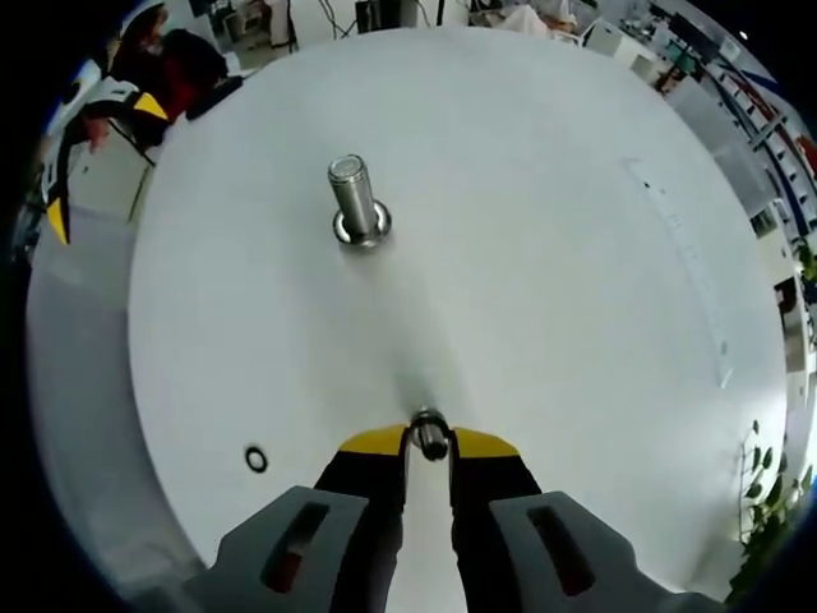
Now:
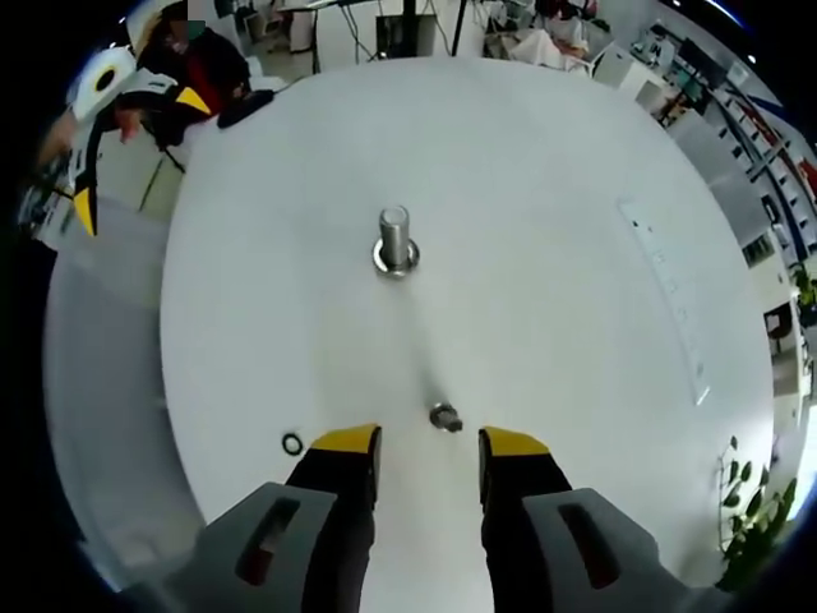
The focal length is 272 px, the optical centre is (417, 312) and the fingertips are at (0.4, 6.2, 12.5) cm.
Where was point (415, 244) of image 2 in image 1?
[385, 208]
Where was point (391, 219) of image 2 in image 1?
[341, 170]
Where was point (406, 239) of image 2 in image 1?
[369, 199]
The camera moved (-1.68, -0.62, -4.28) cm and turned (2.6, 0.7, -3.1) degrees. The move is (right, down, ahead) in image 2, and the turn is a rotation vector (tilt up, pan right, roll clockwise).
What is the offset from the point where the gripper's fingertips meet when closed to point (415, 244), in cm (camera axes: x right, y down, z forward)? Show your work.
Match in image 1: (385, 208)
Lens distortion: small
With the camera's turn undone = (385, 208) rotated by (-2.6, -0.7, 3.1) degrees = (387, 220)
Parallax in x = 387 − 415 = -28 px
Pixels from centre = 387 − 417 = -30 px
Depth = (focal length × move right − pixels from centre × move ahead) / parallax = (272 × (-1.68) − (-30) × (-4.28)) / (-28) = (-456.96 − 128.4) / (-28) = -585.36 / (-28) = 20.9 cm
Right of the camera = (x − centre x) × depth / focal length = (415 − 417) × 20.9 / 272 = -0.2 cm
Down from the camera = (y − centre y) × depth / focal length = (244 − 312) × 20.9 / 272 = -5.2 cm
From the fingertips = (right, down, depth) − fingertips = (-0.2, -5.2, 20.9) − (0.4, 6.2, 12.5) = (-0.6, -11.4, 8.4) cm
If I closed now, would that point be between the fingertips? no
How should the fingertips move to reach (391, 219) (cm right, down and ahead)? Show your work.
Match in image 1: (341, 170)
Lens distortion: too large to triangulate
Depth by eye ≈ 15.9 cm
Right of the camera ≈ -1.6 cm
Down from the camera ≈ -5.7 cm
From the fingertips = (right, down, depth) − fingertips = (-1.6, -5.7, 15.9) − (0.4, 6.2, 12.5) = (-2.0, -11.9, 3.4) cm
If I closed now, would that point be between the fingertips? no
